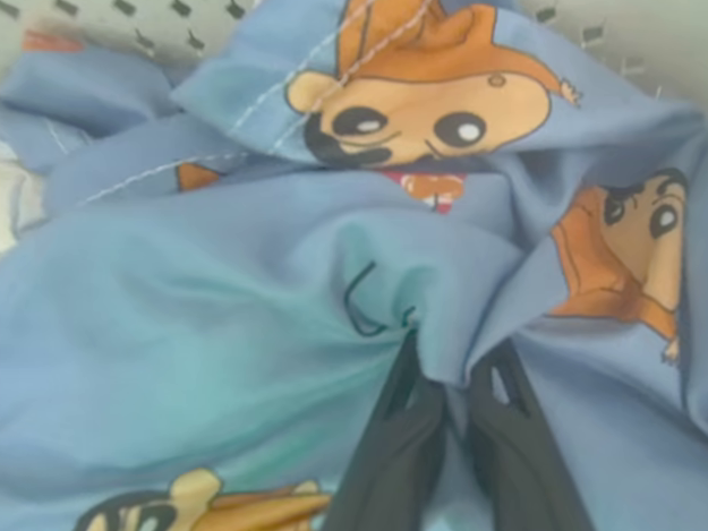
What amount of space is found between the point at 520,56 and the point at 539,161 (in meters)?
0.020

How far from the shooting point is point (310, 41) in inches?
3.76

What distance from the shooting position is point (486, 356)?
0.277ft

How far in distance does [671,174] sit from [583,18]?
0.164 feet

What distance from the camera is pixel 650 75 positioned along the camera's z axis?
12.4 centimetres

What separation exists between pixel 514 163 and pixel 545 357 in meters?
0.034

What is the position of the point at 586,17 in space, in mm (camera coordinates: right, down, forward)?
(54, -58, 120)

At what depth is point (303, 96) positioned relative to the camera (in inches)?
3.87

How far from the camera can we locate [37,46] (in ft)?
0.488

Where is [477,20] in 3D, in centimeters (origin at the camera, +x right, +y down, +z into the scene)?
(2.2, -4.5, 9.7)

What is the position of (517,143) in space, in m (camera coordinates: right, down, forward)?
(0.028, -0.021, 0.093)

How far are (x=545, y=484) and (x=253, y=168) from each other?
0.249ft

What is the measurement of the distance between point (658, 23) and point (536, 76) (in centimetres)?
4.5

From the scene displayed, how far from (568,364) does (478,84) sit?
5.0 cm

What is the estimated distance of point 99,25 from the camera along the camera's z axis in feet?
0.478

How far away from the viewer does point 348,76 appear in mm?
98

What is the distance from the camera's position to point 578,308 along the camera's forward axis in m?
0.093

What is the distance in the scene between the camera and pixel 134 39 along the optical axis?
152mm
